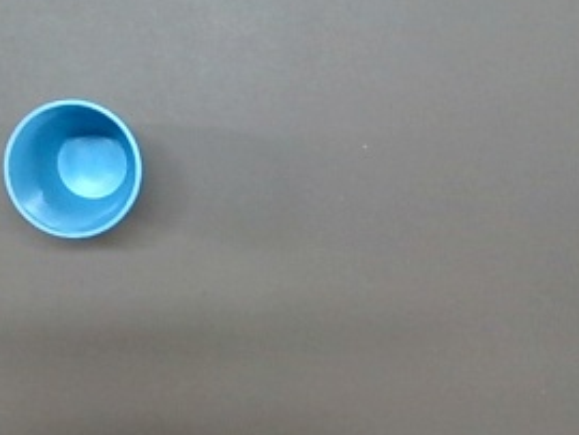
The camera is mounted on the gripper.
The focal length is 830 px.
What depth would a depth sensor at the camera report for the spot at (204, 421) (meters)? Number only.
0.603

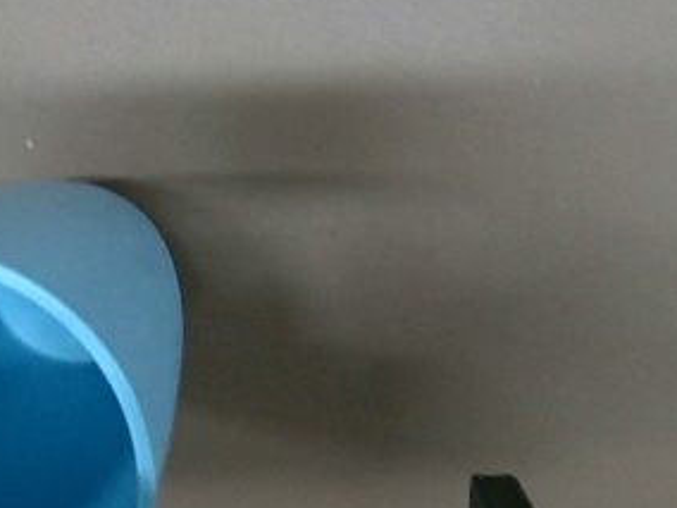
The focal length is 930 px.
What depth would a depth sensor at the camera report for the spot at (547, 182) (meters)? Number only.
0.244

